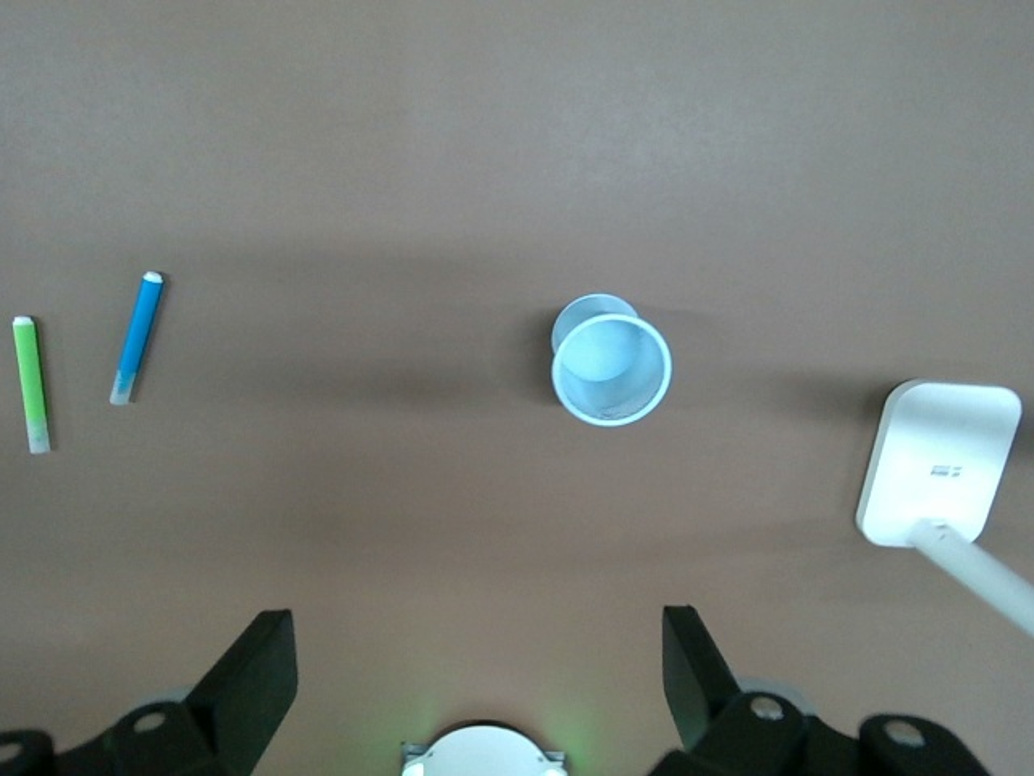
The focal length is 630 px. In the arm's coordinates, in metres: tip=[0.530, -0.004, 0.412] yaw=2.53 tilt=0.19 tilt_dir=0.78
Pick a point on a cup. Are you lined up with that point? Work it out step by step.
Cup: pixel (611, 359)
Spot straight below the gripper: (519, 317)
Error right in the image ≈ 0.084 m
Error up in the image ≈ -0.038 m
Image right, in the arm's axes = (cos(yaw), sin(yaw)) = (cos(2.53), sin(2.53)) = (-0.819, 0.574)
Image up, in the arm's axes = (-sin(yaw), cos(yaw)) = (-0.574, -0.819)
Move = error right × image right + error up × image up = 0.084 × (-0.819, 0.574) + (-0.038) × (-0.574, -0.819) = (-0.047, 0.079) m
New position = tip + move = (0.530, -0.004) + (-0.047, 0.079) = (0.483, 0.075) m
Distance to move = √((-0.047)² + 0.079²) = 0.092 m
Lined up (within 0.02 m)? 0.092 ≥ 0.02, so no
